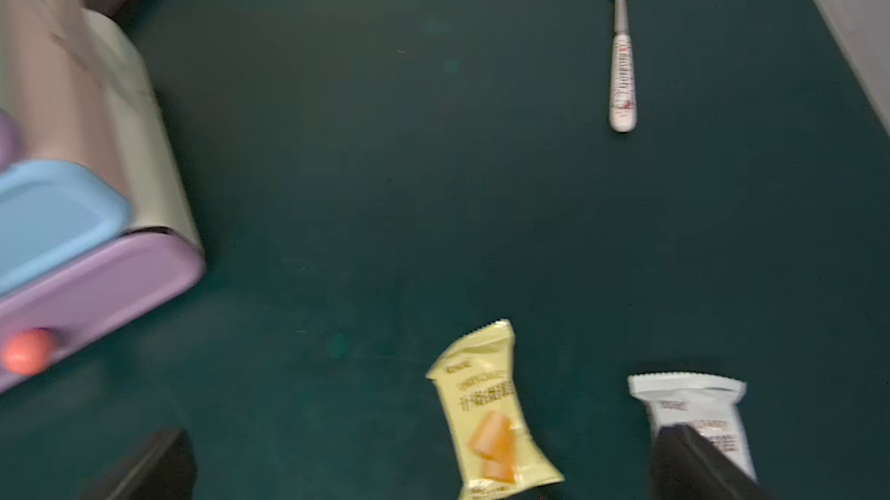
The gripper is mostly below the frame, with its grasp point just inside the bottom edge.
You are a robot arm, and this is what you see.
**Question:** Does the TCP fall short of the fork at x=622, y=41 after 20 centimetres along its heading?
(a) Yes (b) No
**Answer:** (a)

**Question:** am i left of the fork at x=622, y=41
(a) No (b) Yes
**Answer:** (b)

